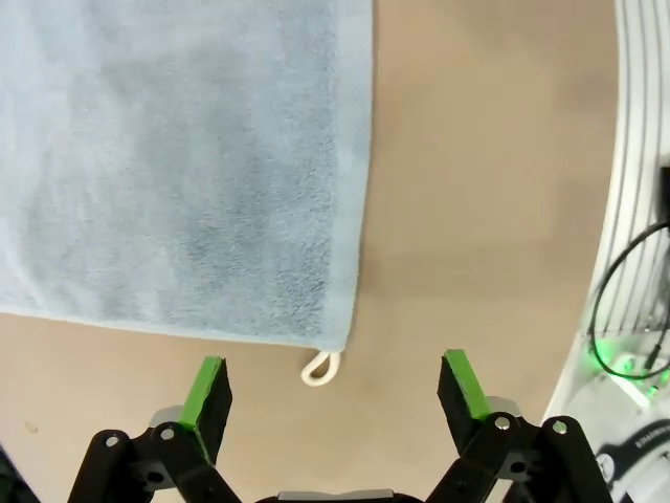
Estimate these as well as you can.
Estimate depth: pixel (475,77). (in centimeters) -> Maybe 18 centimeters.
Estimate depth: pixel (488,302). (in centimeters) -> Maybe 22 centimeters.
Estimate depth: pixel (505,56). (in centimeters) -> Maybe 17 centimeters.
Estimate depth: pixel (512,276). (in centimeters) -> Maybe 22 centimeters.
Estimate depth: pixel (102,53). (in centimeters) -> Maybe 17 centimeters.
Estimate depth: pixel (455,27). (in centimeters) -> Maybe 17 centimeters.
